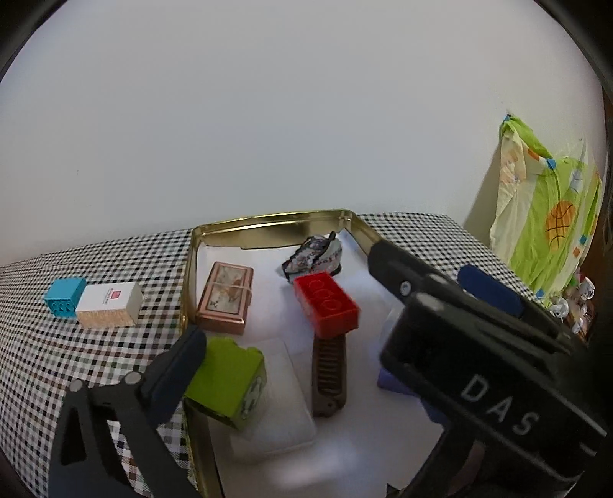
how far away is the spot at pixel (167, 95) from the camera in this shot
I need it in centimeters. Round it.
approximately 23 centimeters
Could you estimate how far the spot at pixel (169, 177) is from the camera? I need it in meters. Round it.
approximately 0.31 meters
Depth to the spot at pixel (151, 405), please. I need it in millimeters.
approximately 53 millimeters
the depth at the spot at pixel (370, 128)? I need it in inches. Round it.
approximately 13 inches
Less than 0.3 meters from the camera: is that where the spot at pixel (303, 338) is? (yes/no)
yes
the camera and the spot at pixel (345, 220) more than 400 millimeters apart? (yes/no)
no
